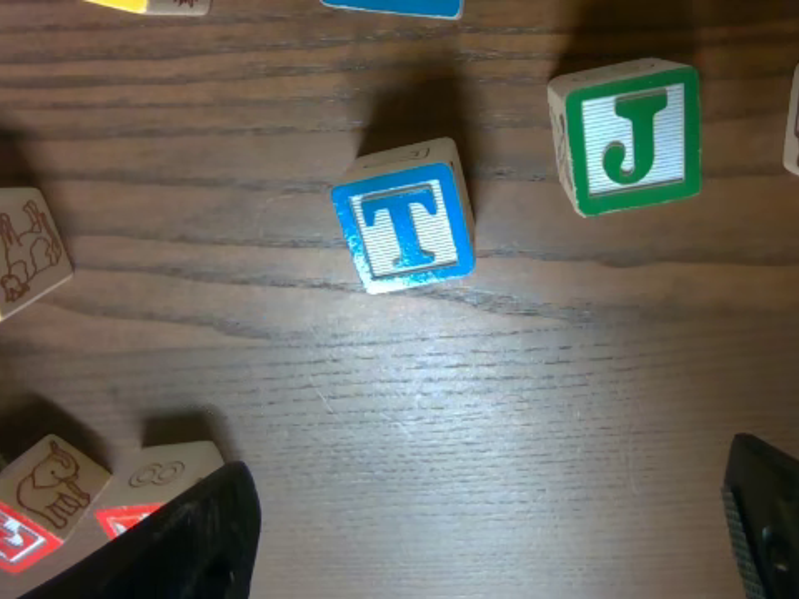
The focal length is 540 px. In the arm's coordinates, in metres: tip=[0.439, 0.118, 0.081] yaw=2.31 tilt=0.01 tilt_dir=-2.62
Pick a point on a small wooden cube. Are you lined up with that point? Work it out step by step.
Small wooden cube: at (400, 193)
Where the gripper would land: (475, 293)
Gap right in the picture ≈ -0.018 m
Gap up in the picture ≈ 0.040 m
Picture right, in the arm's axes = (cos(yaw), sin(yaw)) = (cos(2.31), sin(2.31)) = (-0.674, 0.739)
Picture up, in the arm's axes = (-sin(yaw), cos(yaw)) = (-0.739, -0.674)
Move = gap right × picture right + gap up × picture up = -0.018 × (-0.674, 0.739) + 0.040 × (-0.739, -0.674) = (-0.017, -0.040) m
New position = tip + move = (0.439, 0.118) + (-0.017, -0.040) = (0.422, 0.078) m
Distance to move = √((-0.017)² + (-0.040)²) = 0.043 m
Lined up (within 0.02 m)? 0.043 ≥ 0.02, so no
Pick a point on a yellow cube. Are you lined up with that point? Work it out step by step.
Yellow cube: at (7, 258)
Where the gripper would land: (475, 293)
Gap right in the picture ≈ -0.129 m
Gap up in the picture ≈ 0.019 m
Picture right, in the arm's axes = (cos(yaw), sin(yaw)) = (cos(2.31), sin(2.31)) = (-0.674, 0.739)
Picture up, in the arm's axes = (-sin(yaw), cos(yaw)) = (-0.739, -0.674)
Move = gap right × picture right + gap up × picture up = -0.129 × (-0.674, 0.739) + 0.019 × (-0.739, -0.674) = (0.073, -0.108) m
New position = tip + move = (0.439, 0.118) + (0.073, -0.108) = (0.512, 0.010) m
Distance to move = √(0.073² + (-0.108)²) = 0.130 m
Lined up (within 0.02 m)? 0.130 ≥ 0.02, so no
